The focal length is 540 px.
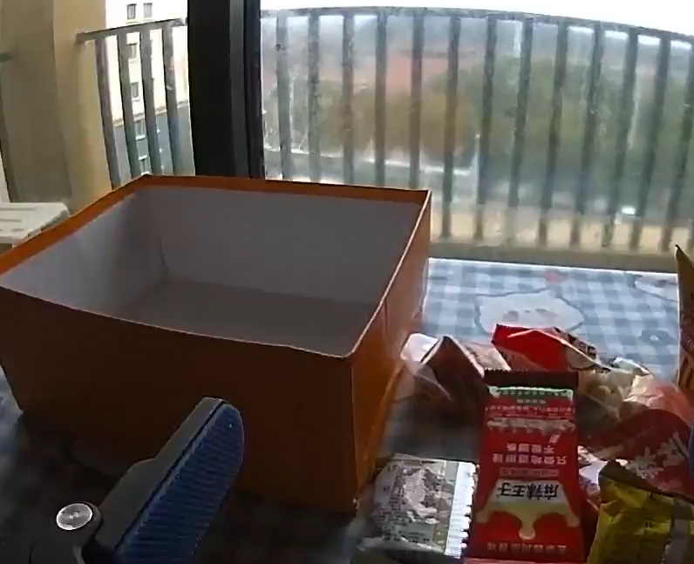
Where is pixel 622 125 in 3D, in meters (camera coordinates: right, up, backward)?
(0.370, 0.215, -0.639)

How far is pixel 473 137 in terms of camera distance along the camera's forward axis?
702 millimetres

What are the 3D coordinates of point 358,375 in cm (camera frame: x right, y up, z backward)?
(0.5, -4.3, -24.8)

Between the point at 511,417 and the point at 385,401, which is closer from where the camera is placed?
the point at 511,417

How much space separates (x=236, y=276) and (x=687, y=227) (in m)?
0.64

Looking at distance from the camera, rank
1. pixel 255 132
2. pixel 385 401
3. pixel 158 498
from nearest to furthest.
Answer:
pixel 158 498 < pixel 385 401 < pixel 255 132

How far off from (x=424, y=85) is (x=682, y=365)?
525 millimetres

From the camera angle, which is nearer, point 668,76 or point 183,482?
point 183,482

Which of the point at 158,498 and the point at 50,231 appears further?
the point at 50,231

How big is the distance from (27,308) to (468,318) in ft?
1.17

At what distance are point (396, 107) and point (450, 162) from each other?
0.11 meters

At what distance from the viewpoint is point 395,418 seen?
1.174 feet

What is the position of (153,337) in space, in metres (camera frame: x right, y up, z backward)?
(-0.103, -0.029, -0.268)

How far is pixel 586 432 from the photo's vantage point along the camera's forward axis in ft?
0.91

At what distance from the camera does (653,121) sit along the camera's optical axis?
0.62m

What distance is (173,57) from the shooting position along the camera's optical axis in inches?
84.09

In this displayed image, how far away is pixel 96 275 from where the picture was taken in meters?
0.45

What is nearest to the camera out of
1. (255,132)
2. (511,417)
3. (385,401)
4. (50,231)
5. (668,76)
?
(511,417)

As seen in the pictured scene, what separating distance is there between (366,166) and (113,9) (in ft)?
6.87

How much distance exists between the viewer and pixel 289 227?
0.48 metres

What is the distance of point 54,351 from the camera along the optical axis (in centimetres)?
31.0

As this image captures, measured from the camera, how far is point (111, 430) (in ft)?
1.09

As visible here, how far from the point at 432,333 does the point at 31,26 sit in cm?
247.1
